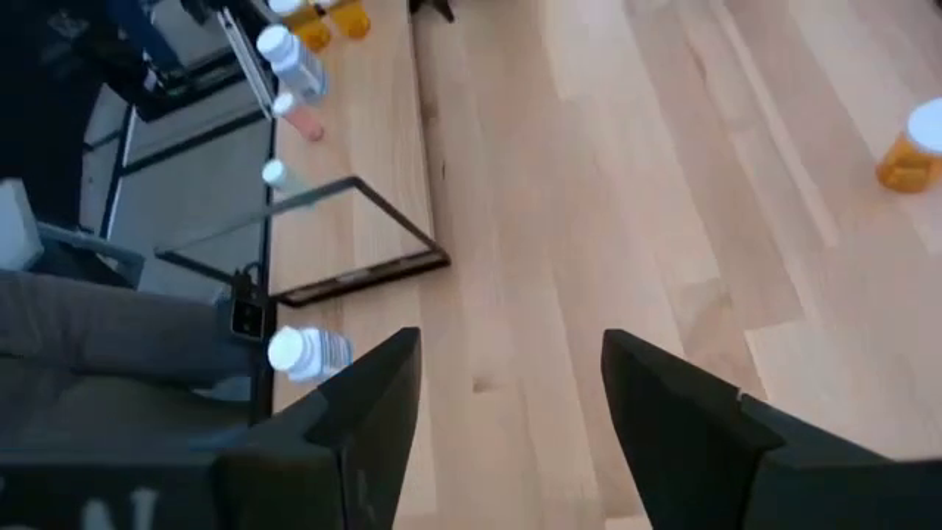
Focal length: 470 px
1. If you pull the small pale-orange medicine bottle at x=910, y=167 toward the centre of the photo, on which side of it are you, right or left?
left
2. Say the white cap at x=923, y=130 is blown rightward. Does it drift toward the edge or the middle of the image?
the edge
